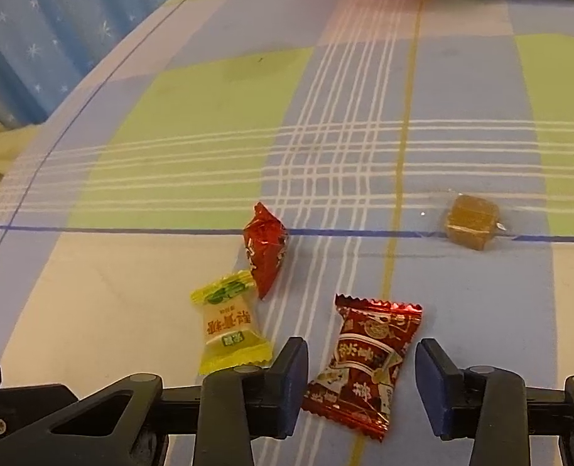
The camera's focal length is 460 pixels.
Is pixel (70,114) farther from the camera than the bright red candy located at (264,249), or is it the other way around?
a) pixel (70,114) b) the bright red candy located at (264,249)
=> a
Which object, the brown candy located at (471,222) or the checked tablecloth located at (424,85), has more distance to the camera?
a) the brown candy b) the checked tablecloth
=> b
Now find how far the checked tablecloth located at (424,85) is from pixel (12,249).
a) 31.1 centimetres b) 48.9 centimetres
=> a
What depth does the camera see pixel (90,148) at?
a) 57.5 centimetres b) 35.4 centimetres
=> b
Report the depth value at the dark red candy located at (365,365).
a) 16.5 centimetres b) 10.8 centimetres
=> a
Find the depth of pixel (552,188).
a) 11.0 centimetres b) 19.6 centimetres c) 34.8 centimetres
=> b
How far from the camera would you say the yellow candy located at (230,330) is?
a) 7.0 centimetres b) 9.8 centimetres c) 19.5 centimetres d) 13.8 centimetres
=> c
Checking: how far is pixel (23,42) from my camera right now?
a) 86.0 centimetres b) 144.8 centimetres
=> a
